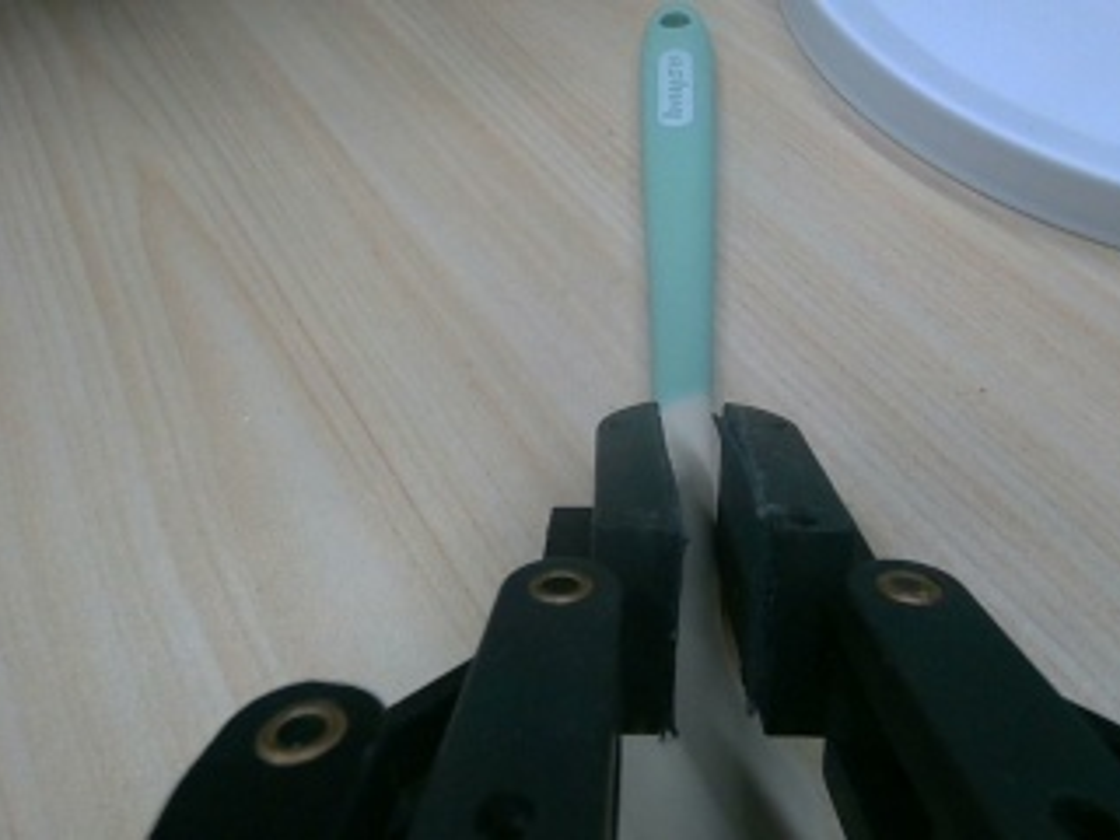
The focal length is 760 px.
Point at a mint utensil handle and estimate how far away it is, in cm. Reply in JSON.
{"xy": [680, 110], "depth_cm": 15.5}
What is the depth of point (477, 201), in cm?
15.3
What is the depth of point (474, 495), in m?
0.120
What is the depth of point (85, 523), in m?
0.123
